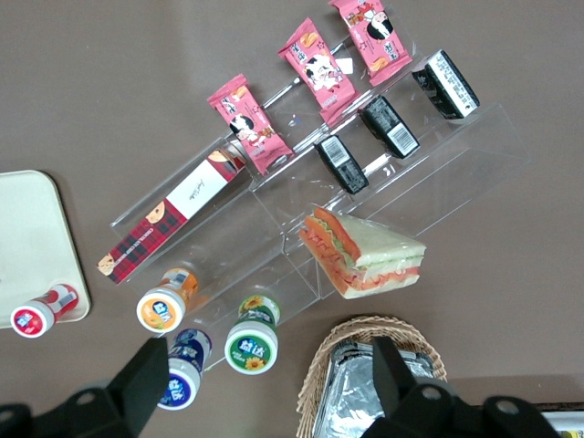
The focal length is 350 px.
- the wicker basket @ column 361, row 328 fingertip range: 418mm.
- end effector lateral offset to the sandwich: 70mm right.
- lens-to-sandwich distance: 309mm.
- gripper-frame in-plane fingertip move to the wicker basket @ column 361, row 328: 109mm right / 164mm down.
